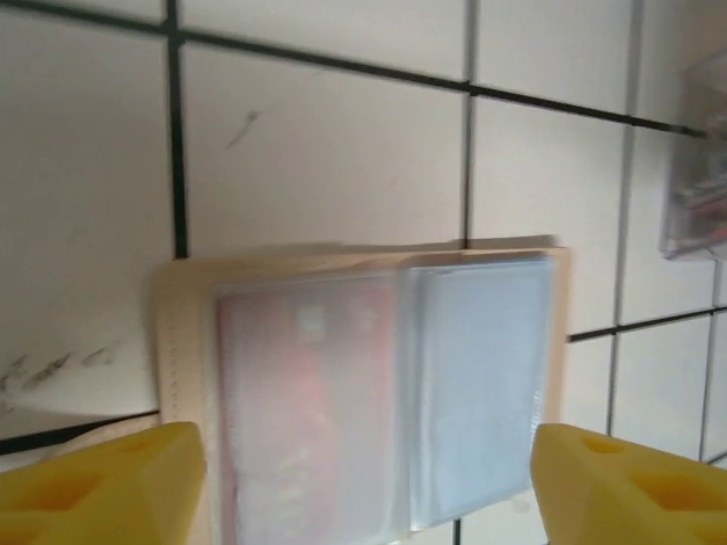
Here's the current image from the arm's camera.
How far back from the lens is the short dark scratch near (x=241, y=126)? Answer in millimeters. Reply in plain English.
Depth: 126 mm.
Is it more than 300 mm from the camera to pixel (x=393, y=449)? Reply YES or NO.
NO
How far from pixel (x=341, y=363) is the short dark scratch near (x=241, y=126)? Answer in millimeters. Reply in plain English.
approx 75 mm
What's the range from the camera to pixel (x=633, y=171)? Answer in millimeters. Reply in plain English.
218 mm.
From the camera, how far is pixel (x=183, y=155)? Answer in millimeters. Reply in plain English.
Around 119 mm.
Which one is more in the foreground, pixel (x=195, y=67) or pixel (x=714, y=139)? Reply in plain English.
Pixel (x=195, y=67), it seems.
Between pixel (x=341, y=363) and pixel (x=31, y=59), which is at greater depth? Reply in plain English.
Pixel (x=341, y=363), it's more distant.
